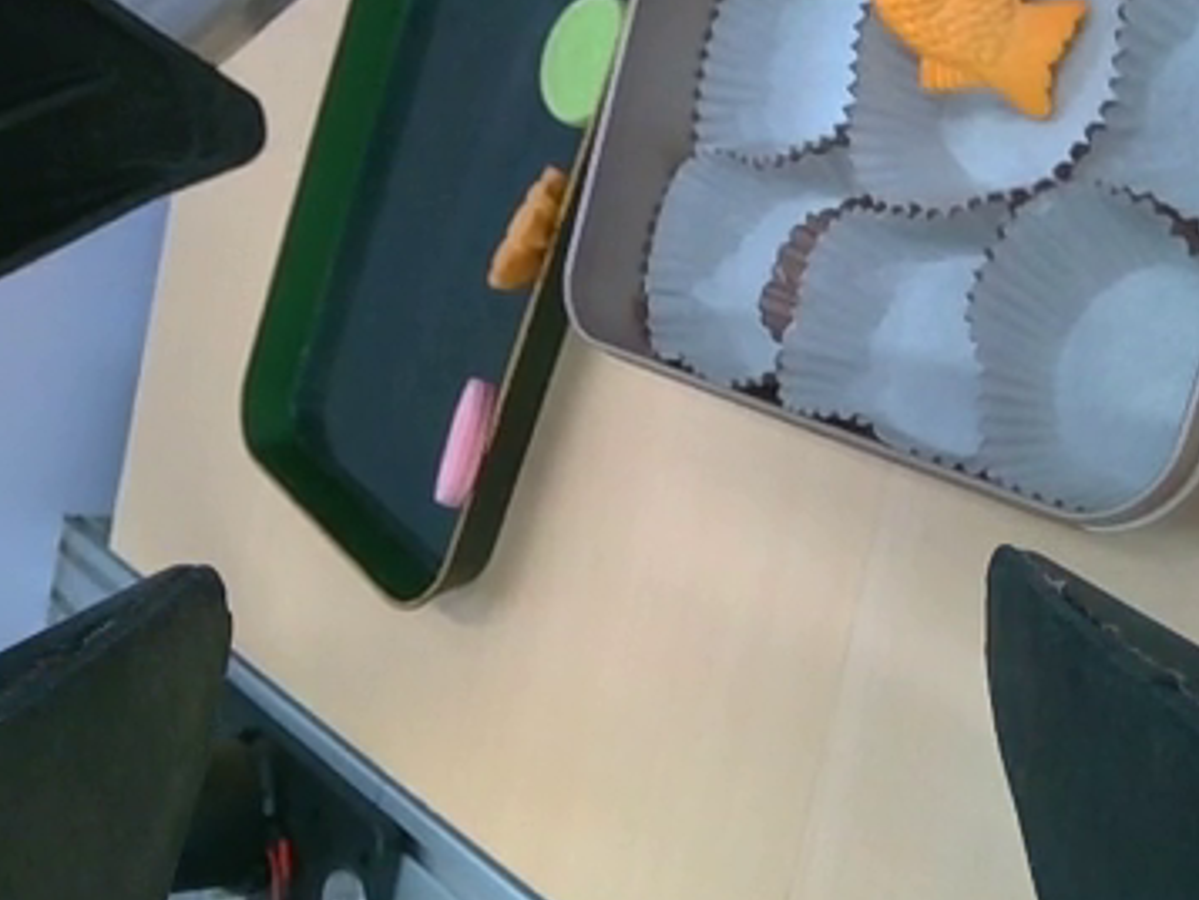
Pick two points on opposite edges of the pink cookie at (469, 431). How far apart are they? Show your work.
Actual size ~ 4.3 cm
Edges: (448, 504), (484, 381)
Size in the image = sqrt((484 - 448)**2 + (504 - 381)**2) = 128 px
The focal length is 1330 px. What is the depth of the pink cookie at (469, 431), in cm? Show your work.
Distance = focal length * actual size / size in the image = 1330 * 4.3 / 128 = 44.7 cm
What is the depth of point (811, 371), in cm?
33.4
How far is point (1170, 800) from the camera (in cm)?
9.6
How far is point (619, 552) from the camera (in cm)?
41.8
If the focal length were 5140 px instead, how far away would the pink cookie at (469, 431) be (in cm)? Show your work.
Distance = focal length * actual size / size in the image = 5140 * 4.3 / 128 = 172.7 cm
